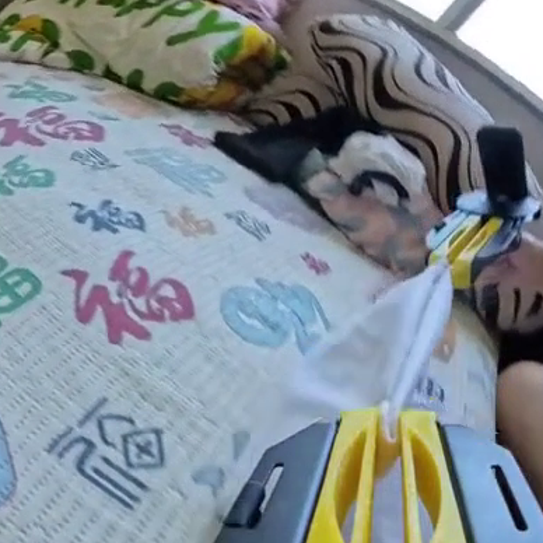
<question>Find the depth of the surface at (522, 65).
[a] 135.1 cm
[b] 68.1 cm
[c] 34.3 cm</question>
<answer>a</answer>
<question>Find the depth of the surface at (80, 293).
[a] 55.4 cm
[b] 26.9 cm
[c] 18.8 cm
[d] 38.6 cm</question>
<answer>d</answer>
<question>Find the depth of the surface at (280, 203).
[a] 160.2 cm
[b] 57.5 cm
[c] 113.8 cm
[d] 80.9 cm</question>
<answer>d</answer>
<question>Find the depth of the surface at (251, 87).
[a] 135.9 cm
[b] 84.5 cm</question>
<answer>a</answer>
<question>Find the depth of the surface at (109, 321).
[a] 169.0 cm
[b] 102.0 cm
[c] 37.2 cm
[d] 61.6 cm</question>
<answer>c</answer>
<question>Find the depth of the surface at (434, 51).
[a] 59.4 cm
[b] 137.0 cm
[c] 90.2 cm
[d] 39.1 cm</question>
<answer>b</answer>
